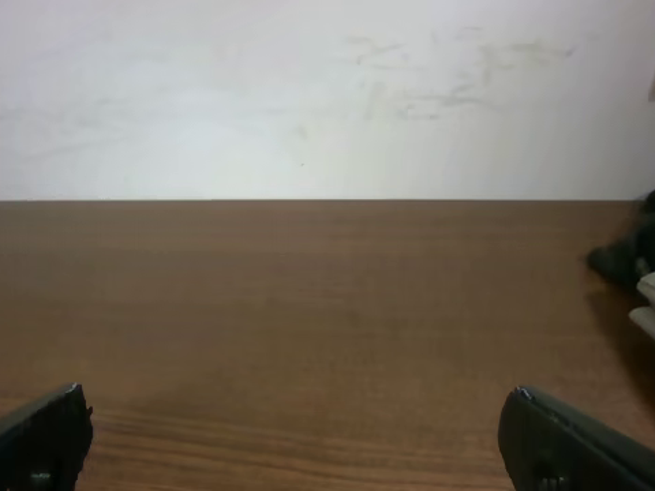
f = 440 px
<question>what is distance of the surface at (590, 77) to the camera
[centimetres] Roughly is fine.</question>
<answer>55</answer>
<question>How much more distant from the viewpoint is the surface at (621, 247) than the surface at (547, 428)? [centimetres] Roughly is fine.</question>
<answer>39</answer>
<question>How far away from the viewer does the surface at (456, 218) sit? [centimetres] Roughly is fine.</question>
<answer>58</answer>
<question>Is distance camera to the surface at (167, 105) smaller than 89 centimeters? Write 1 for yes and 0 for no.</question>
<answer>1</answer>
